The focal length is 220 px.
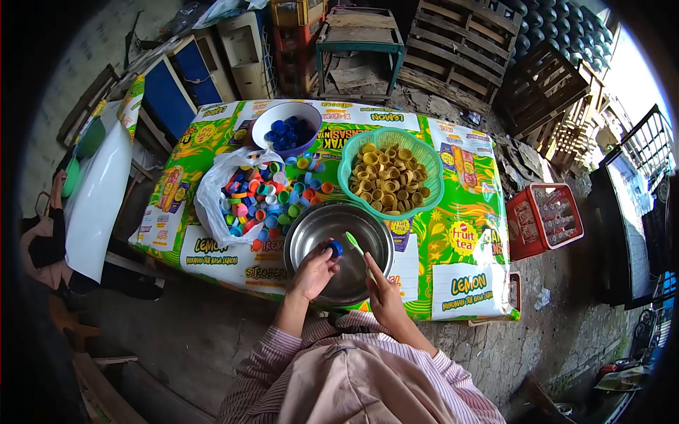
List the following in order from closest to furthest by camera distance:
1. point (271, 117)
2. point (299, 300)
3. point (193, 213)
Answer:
point (299, 300)
point (193, 213)
point (271, 117)

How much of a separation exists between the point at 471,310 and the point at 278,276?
50.2 centimetres

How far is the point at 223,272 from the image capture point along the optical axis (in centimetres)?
48.7

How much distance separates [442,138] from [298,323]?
0.695 m

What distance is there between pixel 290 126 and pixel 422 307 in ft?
2.112

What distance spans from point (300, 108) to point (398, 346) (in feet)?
2.270

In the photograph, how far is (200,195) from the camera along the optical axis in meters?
0.432

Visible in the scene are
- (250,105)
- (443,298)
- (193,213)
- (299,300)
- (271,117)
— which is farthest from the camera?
(250,105)

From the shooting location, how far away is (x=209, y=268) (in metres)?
0.484

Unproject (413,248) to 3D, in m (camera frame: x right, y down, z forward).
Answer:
(0.153, 0.064, 0.526)

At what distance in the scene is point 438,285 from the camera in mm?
494

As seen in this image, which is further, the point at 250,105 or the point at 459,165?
the point at 250,105

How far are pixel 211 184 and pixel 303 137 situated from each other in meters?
0.305

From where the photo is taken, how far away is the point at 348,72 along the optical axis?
6.263 ft

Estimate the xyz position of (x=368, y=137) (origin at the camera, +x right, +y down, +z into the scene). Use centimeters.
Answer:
(4.5, -23.3, 55.8)

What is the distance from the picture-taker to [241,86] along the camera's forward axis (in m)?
1.522

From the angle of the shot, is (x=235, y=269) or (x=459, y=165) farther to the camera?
(x=459, y=165)

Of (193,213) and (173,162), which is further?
(173,162)

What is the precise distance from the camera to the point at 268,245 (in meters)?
0.518

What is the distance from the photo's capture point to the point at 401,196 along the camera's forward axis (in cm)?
53.7

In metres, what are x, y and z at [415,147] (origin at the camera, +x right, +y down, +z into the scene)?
(0.178, -0.210, 0.561)

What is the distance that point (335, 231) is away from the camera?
51.7 centimetres

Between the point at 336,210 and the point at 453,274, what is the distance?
336mm
